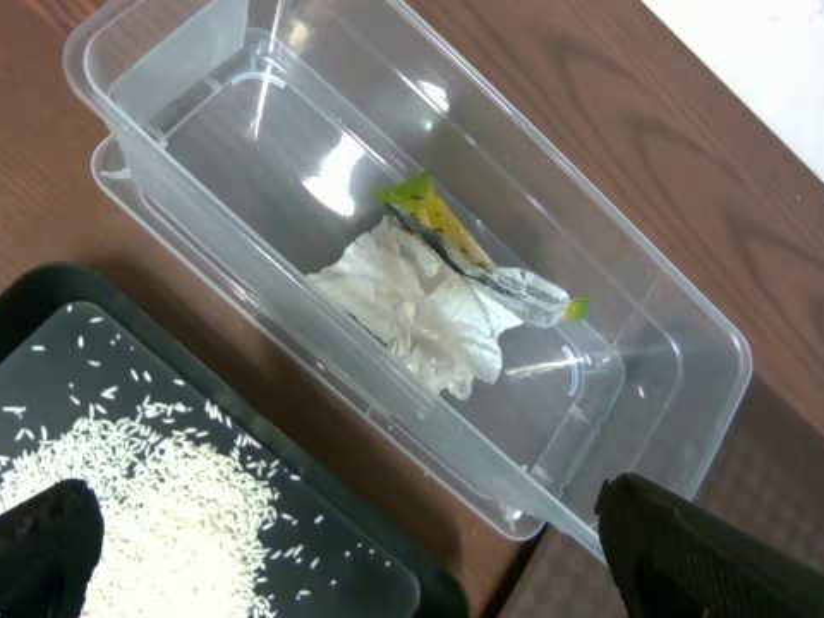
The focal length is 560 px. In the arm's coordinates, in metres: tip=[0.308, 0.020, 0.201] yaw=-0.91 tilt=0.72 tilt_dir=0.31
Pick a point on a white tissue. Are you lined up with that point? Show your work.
White tissue: pixel (423, 308)
Going straight down, the gripper lands at: (224, 452)
Gap right in the image ≈ 0.095 m
Gap up in the image ≈ 0.077 m
Image right, in the arm's axes = (cos(yaw), sin(yaw)) = (cos(-0.91), sin(-0.91)) = (0.614, -0.790)
Image up, in the arm's axes = (-sin(yaw), cos(yaw)) = (0.790, 0.614)
Move = gap right * image right + gap up * image up = 0.095 * (0.614, -0.790) + 0.077 * (0.790, 0.614) = (0.119, -0.028) m
Goal = tip + move = (0.308, 0.020) + (0.119, -0.028) = (0.427, -0.008) m
Distance to move = sqrt(0.119^2 + (-0.028)^2) = 0.122 m
Lined up (within 0.02 m)? 0.122 >= 0.02, so no
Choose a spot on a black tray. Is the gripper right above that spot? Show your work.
Black tray: pixel (373, 577)
Going straight down, the gripper lands at: (224, 452)
Gap right in the image ≈ 0.082 m
Gap up in the image ≈ -0.065 m
Image right, in the arm's axes = (cos(yaw), sin(yaw)) = (cos(-0.91), sin(-0.91)) = (0.614, -0.790)
Image up, in the arm's axes = (-sin(yaw), cos(yaw)) = (0.790, 0.614)
Move = gap right * image right + gap up * image up = 0.082 * (0.614, -0.790) + (-0.065) * (0.790, 0.614) = (-0.001, -0.105) m
Goal = tip + move = (0.308, 0.020) + (-0.001, -0.105) = (0.307, -0.085) m
Distance to move = sqrt((-0.001)^2 + (-0.105)^2) = 0.105 m
Lined up (within 0.02 m)? 0.105 >= 0.02, so no
